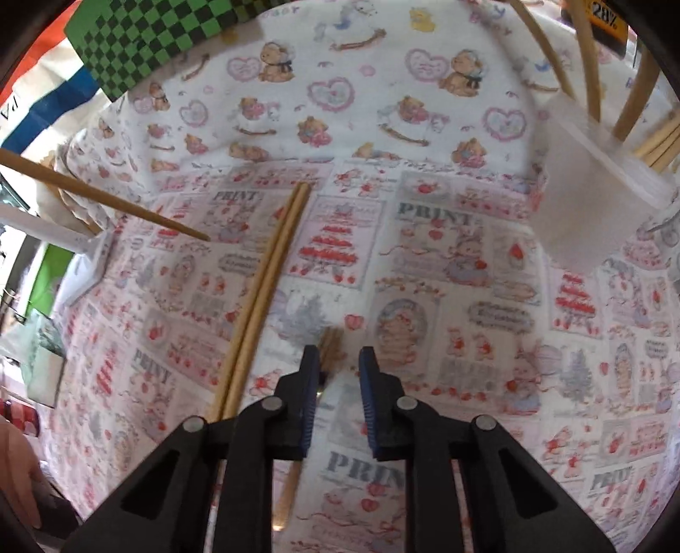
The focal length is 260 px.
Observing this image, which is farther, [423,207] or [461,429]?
[423,207]

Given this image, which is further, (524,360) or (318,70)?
(318,70)

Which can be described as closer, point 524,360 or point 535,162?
point 524,360

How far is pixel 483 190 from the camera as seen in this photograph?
0.555 feet

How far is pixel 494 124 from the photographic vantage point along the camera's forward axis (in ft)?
0.449

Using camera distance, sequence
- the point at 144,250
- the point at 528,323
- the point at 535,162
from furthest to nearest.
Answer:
the point at 144,250 > the point at 535,162 > the point at 528,323

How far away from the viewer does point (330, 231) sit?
0.575 feet

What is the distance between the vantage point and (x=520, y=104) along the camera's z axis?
0.367 feet

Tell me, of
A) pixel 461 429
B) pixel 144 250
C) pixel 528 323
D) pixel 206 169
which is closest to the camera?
pixel 461 429

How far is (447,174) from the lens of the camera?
0.593 ft

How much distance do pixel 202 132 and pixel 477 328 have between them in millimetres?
283

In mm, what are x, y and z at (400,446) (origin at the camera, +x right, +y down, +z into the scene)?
(18, 47, 65)

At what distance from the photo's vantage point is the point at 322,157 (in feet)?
0.705

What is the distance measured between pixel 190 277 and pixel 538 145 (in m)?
0.295

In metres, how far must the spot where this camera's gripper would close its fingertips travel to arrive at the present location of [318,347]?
0.017

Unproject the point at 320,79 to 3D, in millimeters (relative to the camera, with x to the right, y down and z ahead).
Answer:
(-13, -149, 143)

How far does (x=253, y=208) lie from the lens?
20.2cm

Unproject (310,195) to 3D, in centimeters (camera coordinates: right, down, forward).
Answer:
(-2.2, -7.3, 19.5)

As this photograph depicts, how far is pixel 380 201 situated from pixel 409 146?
59mm

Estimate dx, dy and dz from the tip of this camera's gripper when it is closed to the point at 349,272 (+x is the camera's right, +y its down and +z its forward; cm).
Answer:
(0.5, -4.6, 2.9)

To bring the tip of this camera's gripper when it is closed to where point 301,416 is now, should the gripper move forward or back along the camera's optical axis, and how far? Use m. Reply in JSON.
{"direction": "back", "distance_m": 0.055}

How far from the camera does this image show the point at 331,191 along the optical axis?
19.3 centimetres

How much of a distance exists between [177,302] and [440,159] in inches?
9.48

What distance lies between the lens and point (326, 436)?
0.118m

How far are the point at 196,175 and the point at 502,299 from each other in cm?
32.1

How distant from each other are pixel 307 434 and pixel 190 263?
6.91 inches

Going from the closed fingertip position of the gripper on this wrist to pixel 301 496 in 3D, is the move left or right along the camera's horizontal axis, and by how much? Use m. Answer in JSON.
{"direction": "left", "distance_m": 0.021}
